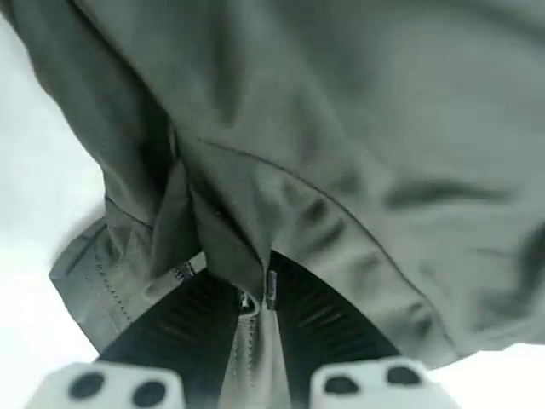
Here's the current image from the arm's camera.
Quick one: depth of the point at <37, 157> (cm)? About 12.8 centimetres from the camera.
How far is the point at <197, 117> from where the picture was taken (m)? Close to 0.116 metres.
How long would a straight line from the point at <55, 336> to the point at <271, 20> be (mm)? The distance is about 147 millimetres.
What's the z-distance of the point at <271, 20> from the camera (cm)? That's 10.6 centimetres.
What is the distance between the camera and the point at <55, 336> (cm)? Approximately 15.8 centimetres.
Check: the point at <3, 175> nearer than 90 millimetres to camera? no
